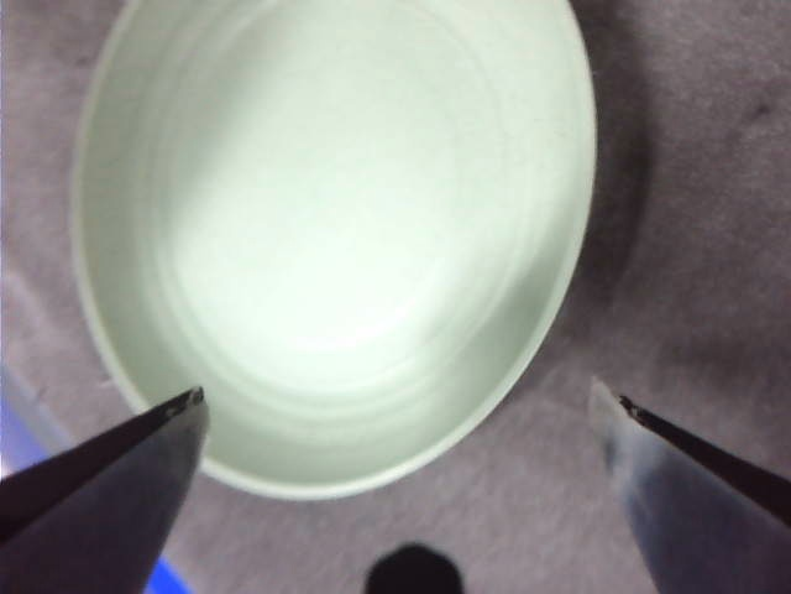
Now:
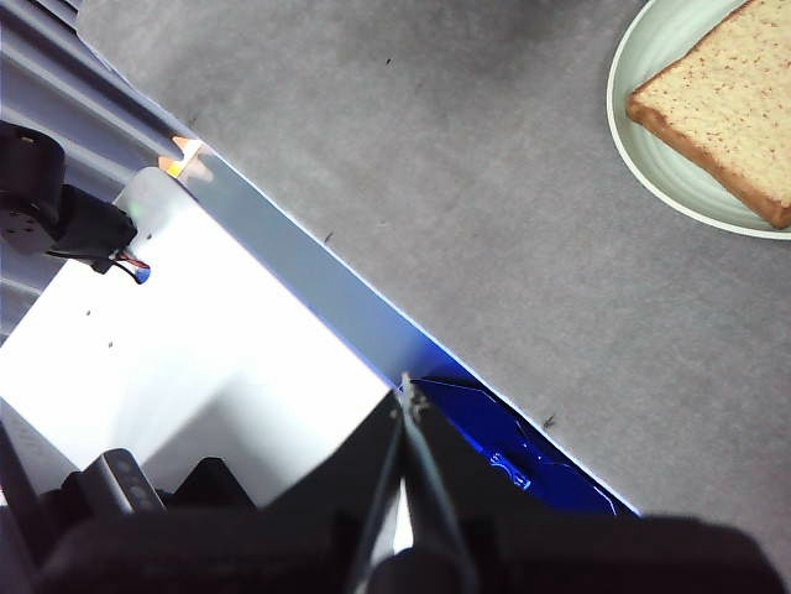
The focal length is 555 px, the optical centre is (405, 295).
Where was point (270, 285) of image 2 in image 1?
out of view
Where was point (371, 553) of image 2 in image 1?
on the gripper
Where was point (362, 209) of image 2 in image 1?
[76, 356]
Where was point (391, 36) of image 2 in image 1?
[72, 19]
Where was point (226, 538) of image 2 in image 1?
on the gripper
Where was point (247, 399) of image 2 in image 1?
out of view
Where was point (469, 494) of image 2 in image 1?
on the gripper
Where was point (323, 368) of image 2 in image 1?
out of view
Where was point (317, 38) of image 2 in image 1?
out of view
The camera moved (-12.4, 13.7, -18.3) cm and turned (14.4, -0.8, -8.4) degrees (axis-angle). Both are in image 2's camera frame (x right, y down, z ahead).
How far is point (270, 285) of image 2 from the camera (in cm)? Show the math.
Same point in image 1: out of view, so can't triangulate
Depth by eye: about 44.9 cm
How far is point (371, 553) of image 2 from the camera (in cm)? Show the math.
Same point in image 1: it moves with the camera, so can't triangulate
Depth by eye: about 8.6 cm
